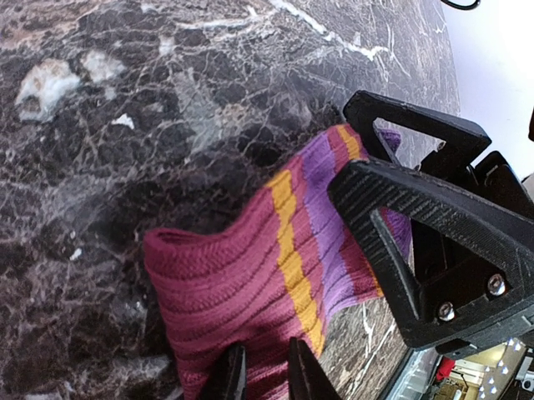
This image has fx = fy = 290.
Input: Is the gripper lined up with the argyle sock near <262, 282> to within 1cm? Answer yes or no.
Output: no
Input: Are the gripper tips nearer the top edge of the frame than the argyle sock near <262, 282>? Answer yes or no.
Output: no
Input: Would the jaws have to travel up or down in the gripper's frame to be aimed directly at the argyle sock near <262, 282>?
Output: up
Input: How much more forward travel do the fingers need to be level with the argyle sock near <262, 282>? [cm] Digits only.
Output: 0.5
